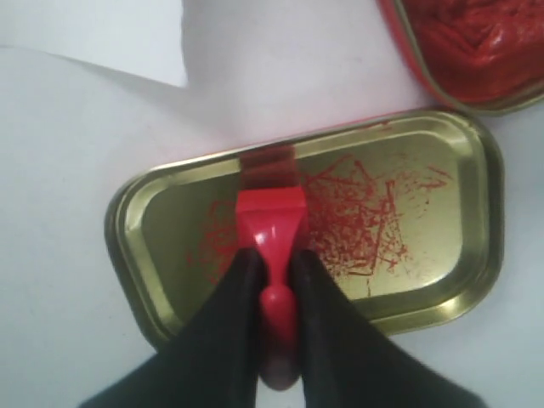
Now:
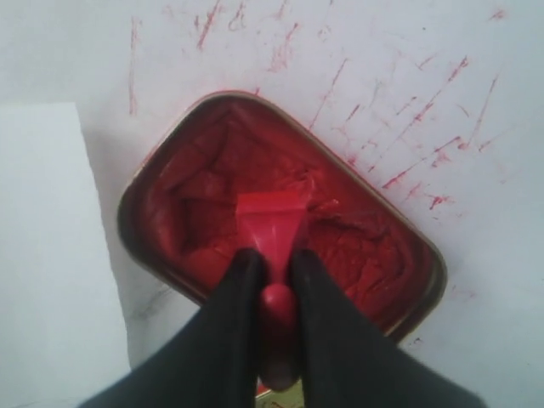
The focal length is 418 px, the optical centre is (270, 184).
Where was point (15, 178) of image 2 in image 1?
out of view
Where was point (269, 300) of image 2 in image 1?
moved
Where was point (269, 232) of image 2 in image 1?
moved
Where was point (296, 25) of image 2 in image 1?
out of view
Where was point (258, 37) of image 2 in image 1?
out of view
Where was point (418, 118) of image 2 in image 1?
out of view
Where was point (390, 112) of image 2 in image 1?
out of view
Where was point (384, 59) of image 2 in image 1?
out of view
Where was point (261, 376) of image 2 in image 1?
on the gripper
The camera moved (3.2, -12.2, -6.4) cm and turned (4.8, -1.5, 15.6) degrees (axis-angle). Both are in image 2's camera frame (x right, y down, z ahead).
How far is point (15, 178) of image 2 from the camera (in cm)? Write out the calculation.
Match in image 1: out of view, so can't triangulate
Depth ≈ 17.8 cm
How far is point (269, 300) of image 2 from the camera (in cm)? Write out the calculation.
Match in image 1: it moved, so can't triangulate
Depth ≈ 10.3 cm
